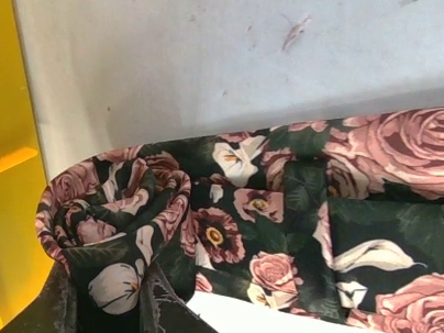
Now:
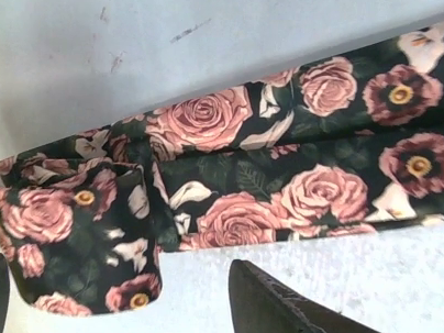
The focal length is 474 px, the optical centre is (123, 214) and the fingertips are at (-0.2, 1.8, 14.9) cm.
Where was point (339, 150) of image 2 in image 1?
out of view
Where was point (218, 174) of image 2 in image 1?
[434, 238]
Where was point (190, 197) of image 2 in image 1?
[373, 261]
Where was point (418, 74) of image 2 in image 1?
out of view
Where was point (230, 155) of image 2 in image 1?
out of view
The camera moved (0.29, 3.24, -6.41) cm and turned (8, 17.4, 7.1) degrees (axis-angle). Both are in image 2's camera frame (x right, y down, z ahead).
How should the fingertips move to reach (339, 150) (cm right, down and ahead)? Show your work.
Same point in image 1: out of view, so can't triangulate
Estimated depth ≈ 17.5 cm
Right of the camera = (x - centre x) * depth / focal length = (339 - 123) * 17.5 / 474 = 8.0 cm
Down from the camera = (y - centre y) * depth / focal length = (150 - 214) * 17.5 / 474 = -2.4 cm
From the fingertips = (right, down, depth) - fingertips = (8.0, -2.4, 17.5) - (-0.2, 1.8, 14.9) = (8.2, -4.2, 2.6) cm
Would closing now pinch that exact spot? no
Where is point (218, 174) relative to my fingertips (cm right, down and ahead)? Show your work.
Same point in image 1: (434, 238)
Lens distortion: small
Without the rotation = (434, 238) rotated by (-8, -17.4, -7.1) degrees = (264, 272)
Shift in y = 272 - 174 = 98 px
Pixels from centre = 272 - 214 = 58 px
Depth = (focal length * move down - pixels from centre * move ahead) / shift = (474 * 3.24 - 58 * (-6.41)) / 98 = (1535.76 - (-371.78)) / 98 = 1907.54 / 98 = 19.5 cm
Right of the camera = (x - centre x) * depth / focal length = (218 - 123) * 19.5 / 474 = 3.9 cm
Down from the camera = (y - centre y) * depth / focal length = (174 - 214) * 19.5 / 474 = -1.6 cm
From the fingertips = (right, down, depth) - fingertips = (3.9, -1.6, 19.5) - (-0.2, 1.8, 14.9) = (4.1, -3.4, 4.6) cm
Would closing now pinch that exact spot? no
